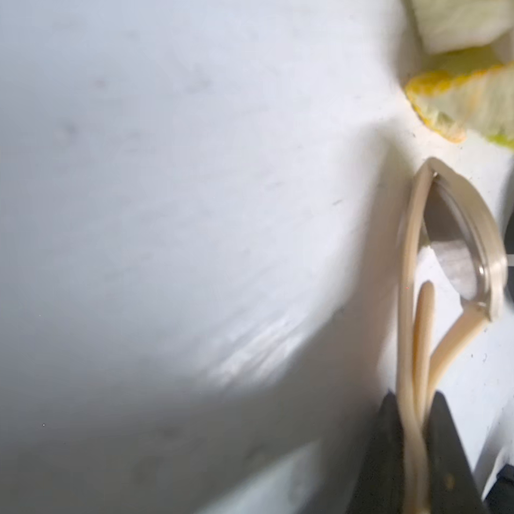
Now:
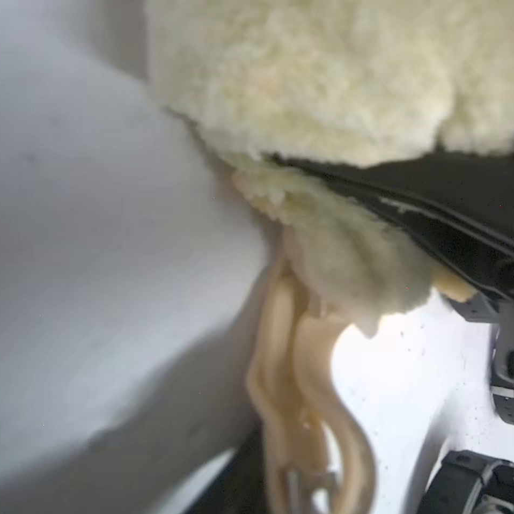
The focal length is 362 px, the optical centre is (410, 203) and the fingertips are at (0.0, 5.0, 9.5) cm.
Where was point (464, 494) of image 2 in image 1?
out of view
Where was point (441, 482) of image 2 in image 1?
[501, 498]
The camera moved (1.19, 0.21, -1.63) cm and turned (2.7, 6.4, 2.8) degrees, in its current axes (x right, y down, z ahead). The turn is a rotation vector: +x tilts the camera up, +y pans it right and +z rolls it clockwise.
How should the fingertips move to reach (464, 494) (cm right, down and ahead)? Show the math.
Match in image 1: out of view, so can't triangulate
Depth ≈ 16.1 cm
Right of the camera ≈ 2.4 cm
Down from the camera ≈ 12.2 cm
Offset = (right, down, depth) - fingertips = (2.4, 12.2, 16.1) - (0.0, 5.0, 9.5) = (2.4, 7.2, 6.6) cm
If I closed now, would that point be between the fingertips? no
